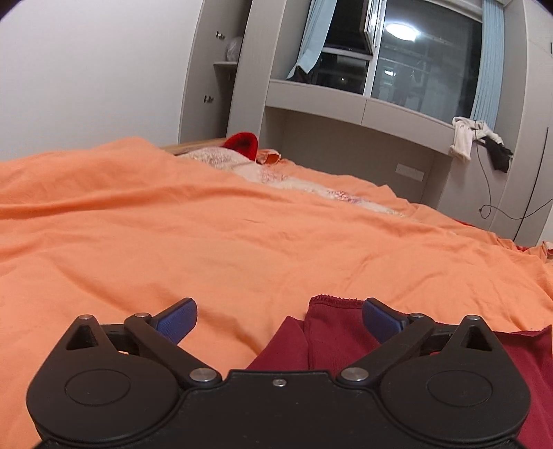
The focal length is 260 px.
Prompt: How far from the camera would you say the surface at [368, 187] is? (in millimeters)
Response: 1094 mm

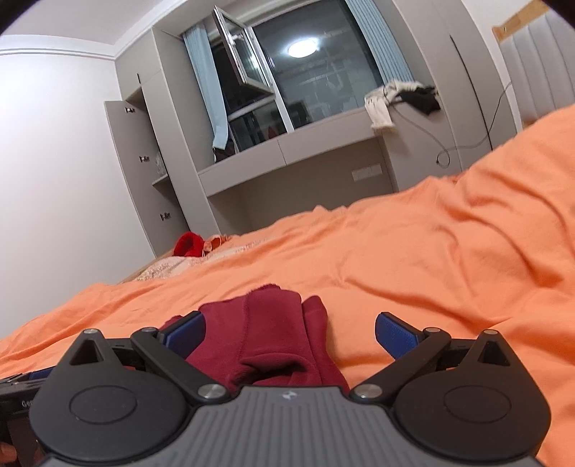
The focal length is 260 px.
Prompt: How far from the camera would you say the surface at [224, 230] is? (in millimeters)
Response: 2087 mm

